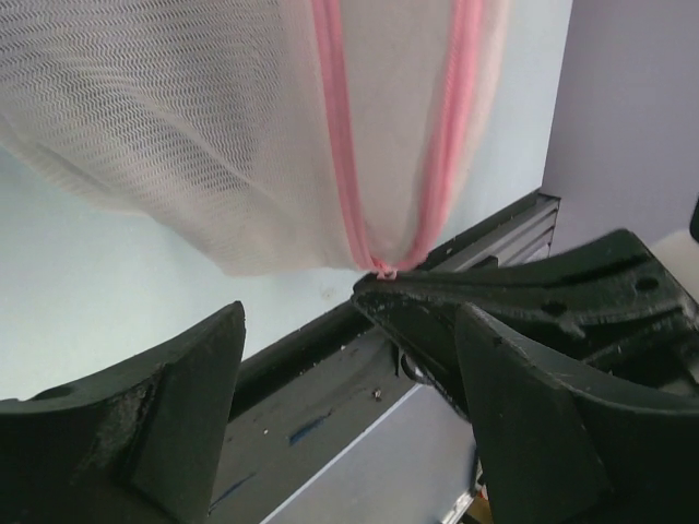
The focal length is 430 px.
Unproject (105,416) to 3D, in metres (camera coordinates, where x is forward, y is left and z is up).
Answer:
(0.065, 0.038, -0.023)

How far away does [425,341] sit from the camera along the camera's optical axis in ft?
0.617

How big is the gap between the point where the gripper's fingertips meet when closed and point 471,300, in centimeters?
5.7

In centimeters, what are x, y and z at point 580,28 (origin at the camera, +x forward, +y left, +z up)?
(55.7, -30.0, 31.2)

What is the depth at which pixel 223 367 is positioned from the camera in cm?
12.3

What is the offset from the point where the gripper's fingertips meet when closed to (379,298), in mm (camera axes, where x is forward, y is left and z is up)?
(32, -13, 4)

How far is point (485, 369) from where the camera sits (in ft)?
0.374

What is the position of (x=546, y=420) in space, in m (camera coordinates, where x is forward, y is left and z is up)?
(0.079, -0.036, -0.029)

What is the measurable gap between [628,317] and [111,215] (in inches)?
8.81

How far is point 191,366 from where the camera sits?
0.100 m

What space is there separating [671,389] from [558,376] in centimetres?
10.3

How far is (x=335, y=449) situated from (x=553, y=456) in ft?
1.174

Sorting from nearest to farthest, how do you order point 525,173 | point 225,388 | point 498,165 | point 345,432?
1. point 225,388
2. point 345,432
3. point 498,165
4. point 525,173

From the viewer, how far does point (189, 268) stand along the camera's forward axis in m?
0.239

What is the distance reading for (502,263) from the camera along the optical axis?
0.568 meters

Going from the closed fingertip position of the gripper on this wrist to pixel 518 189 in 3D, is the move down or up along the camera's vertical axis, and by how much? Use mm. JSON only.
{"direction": "up", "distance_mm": 115}

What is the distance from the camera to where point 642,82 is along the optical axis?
53.7 cm

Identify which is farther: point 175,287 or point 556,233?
point 556,233

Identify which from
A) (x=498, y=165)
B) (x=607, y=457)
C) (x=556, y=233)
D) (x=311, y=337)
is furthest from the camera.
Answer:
(x=556, y=233)

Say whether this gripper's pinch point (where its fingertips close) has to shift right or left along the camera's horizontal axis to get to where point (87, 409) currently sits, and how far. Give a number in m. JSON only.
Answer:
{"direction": "left", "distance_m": 0.038}

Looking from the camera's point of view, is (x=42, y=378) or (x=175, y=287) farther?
(x=175, y=287)

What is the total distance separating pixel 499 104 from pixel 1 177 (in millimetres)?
418

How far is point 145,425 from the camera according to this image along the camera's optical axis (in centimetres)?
7.8

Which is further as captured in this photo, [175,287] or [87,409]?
[175,287]

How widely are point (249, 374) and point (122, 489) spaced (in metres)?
0.238

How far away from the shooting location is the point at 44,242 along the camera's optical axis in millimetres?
184

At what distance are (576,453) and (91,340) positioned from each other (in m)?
0.220
